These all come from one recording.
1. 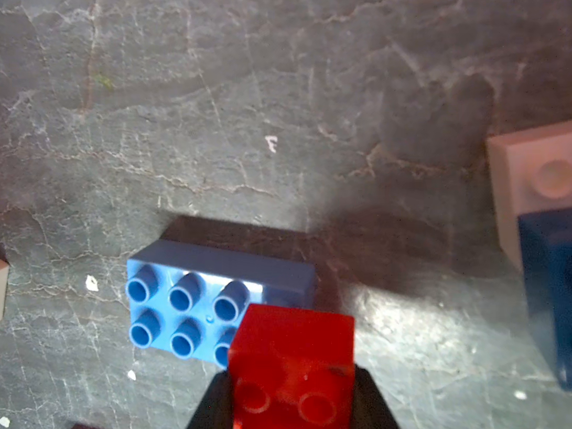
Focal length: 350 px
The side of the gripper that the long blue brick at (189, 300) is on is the left.
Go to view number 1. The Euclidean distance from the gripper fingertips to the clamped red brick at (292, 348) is 15 millimeters.
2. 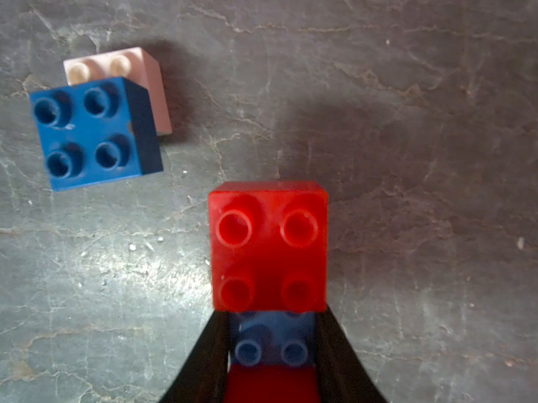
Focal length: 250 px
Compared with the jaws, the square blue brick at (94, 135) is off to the left.
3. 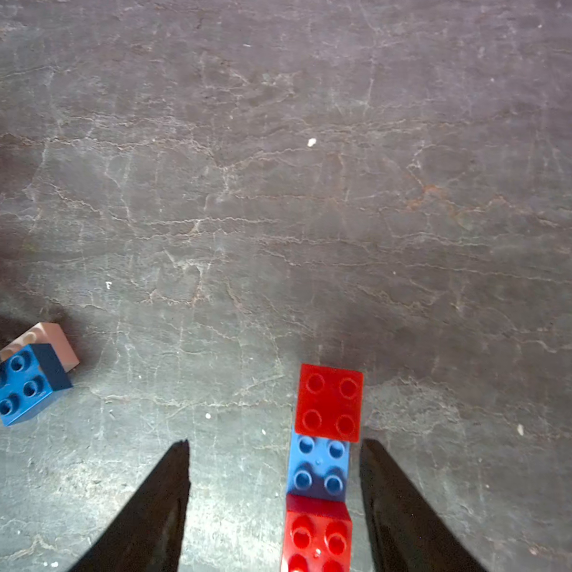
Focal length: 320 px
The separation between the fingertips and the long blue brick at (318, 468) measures 93 millimeters.
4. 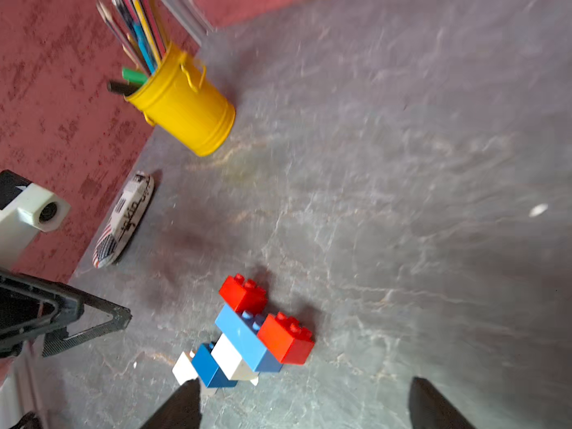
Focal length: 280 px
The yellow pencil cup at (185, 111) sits 378 millimeters from the gripper's fingertips.
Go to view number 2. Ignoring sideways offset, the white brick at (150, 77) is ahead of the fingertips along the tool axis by 48 millimeters.
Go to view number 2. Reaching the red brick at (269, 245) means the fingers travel 0 millimeters right, 43 millimeters up and 10 millimeters back.
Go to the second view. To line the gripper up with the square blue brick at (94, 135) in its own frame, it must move 63 millimeters up.
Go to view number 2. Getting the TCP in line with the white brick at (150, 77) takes 49 millimeters left and 77 millimeters up.
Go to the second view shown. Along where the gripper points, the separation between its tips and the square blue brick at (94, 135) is 18 millimeters.
